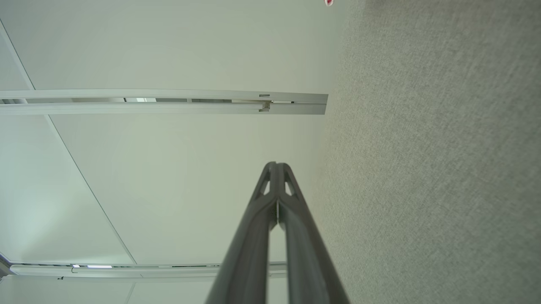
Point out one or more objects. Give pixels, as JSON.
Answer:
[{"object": "garment", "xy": [328, 3]}]

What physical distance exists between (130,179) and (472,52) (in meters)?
0.96

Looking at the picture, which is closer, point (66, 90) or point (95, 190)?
point (66, 90)

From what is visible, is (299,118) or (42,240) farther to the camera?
(42,240)

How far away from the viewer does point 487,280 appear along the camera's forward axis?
0.12 metres

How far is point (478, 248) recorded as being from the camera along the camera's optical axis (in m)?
0.12

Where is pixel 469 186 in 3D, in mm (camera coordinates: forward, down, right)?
(125, 23, 124)

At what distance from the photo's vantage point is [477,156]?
0.12 meters

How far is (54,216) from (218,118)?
2.967ft

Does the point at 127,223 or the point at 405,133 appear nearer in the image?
the point at 405,133

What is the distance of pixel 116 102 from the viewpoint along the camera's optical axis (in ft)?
2.13

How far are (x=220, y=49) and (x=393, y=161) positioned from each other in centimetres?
56.5

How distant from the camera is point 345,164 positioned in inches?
11.86

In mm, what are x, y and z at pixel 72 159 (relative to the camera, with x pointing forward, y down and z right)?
(745, 34, -726)

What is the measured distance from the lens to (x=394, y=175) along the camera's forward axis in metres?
0.19

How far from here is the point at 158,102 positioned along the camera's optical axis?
0.66 metres

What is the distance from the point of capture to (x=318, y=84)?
67.2 cm

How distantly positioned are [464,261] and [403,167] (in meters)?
0.08
